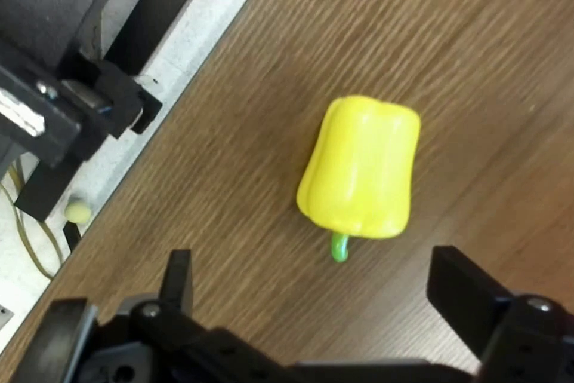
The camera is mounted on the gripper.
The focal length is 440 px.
Width of the pepper at (361, 170) please. Measure in cm. Round it. Tell me briefly.
Answer: Something like 5 centimeters.
Camera-to-pepper at (361, 170) range (cm)? Round it. Tell me briefly.
Answer: The pepper at (361, 170) sits about 19 centimeters away.
